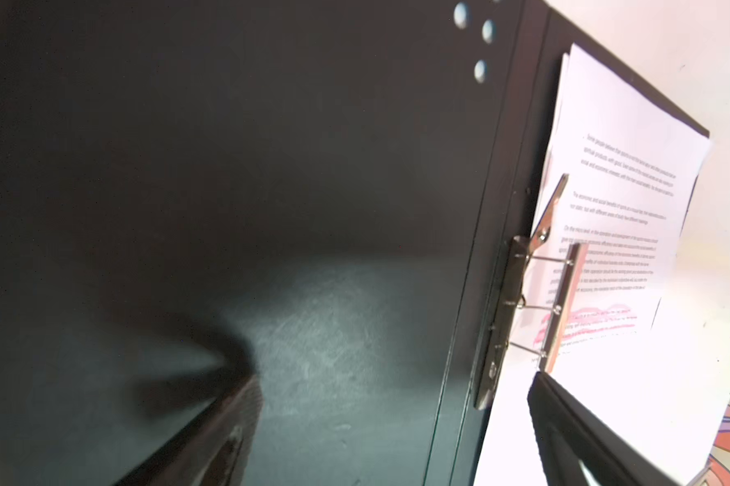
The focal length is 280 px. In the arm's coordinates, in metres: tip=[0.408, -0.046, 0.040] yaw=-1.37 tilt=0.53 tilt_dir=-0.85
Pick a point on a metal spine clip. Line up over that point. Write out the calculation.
Metal spine clip: at (505, 300)
Where the gripper would land: (354, 347)
Gap right in the picture ≈ 0.091 m
Gap up in the picture ≈ 0.002 m
Picture right, in the arm's axes = (cos(yaw), sin(yaw)) = (cos(-1.37), sin(-1.37)) = (0.199, -0.980)
Picture up, in the arm's axes = (-sin(yaw), cos(yaw)) = (0.980, 0.199)
Move = gap right × picture right + gap up × picture up = 0.091 × (0.199, -0.980) + 0.002 × (0.980, 0.199) = (0.020, -0.089) m
Target = tip + move = (0.408, -0.046) + (0.020, -0.089) = (0.428, -0.135) m
Length of the move = √(0.020² + (-0.089)²) = 0.091 m
Lined up already (within 0.02 m)? 0.091 ≥ 0.02, so no
